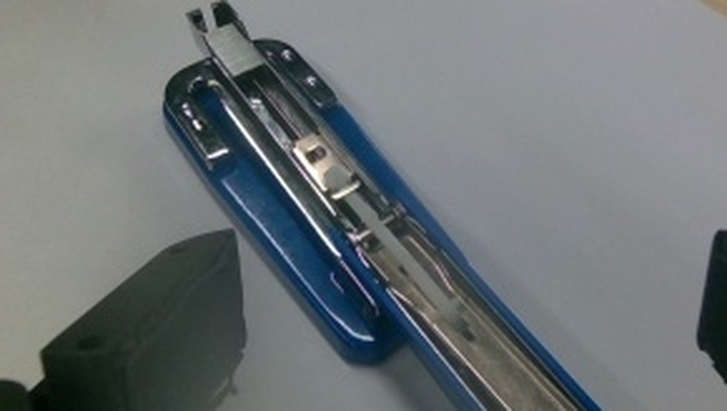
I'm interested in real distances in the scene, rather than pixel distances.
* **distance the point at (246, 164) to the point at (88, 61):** 100 millimetres
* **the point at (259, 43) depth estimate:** 221 millimetres
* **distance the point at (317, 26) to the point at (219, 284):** 191 millimetres
